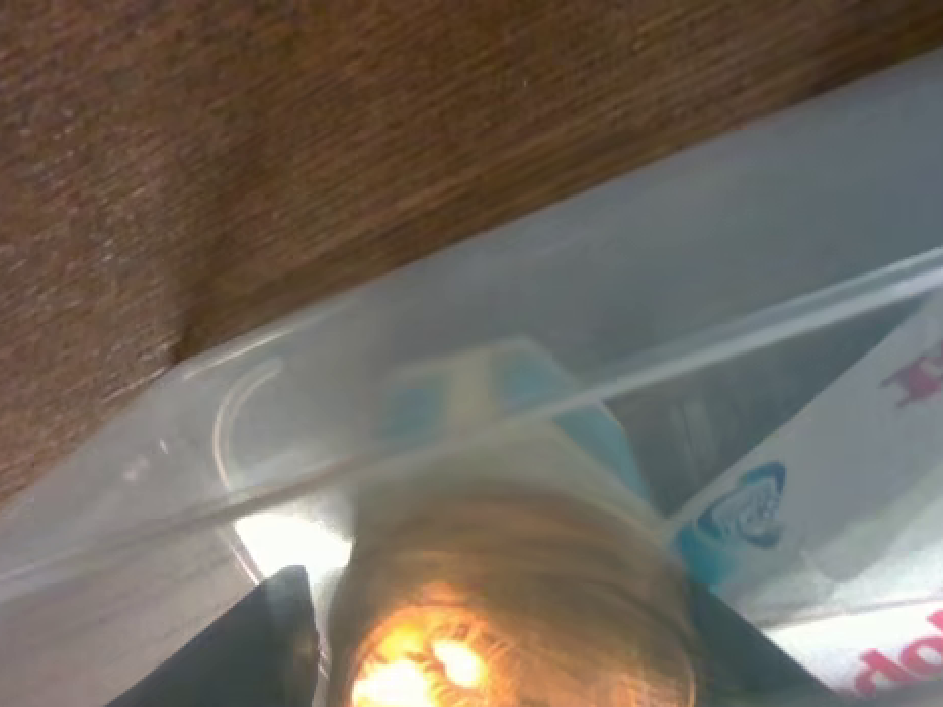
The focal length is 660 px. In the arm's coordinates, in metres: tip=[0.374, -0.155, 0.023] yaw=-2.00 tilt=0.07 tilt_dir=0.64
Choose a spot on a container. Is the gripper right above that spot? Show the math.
Container: at (814, 317)
Going straight down, the gripper lands at: (495, 475)
Offset right in the picture ≈ 0.053 m
Offset up in the picture ≈ 0.034 m
Picture right, in the arm's axes = (cos(yaw), sin(yaw)) = (cos(-2.00), sin(-2.00)) = (-0.416, -0.909)
Picture up, in the arm's axes = (-sin(yaw), cos(yaw)) = (0.909, -0.416)
Move = offset right × picture right + offset up × picture up = 0.053 × (-0.416, -0.909) + 0.034 × (0.909, -0.416) = (0.009, -0.062) m
Goal = tip + move = (0.374, -0.155) + (0.009, -0.062) = (0.383, -0.217) m
Length of the move = √(0.009² + (-0.062)²) = 0.063 m
Lined up (within 0.02 m)? 0.063 ≥ 0.02, so no
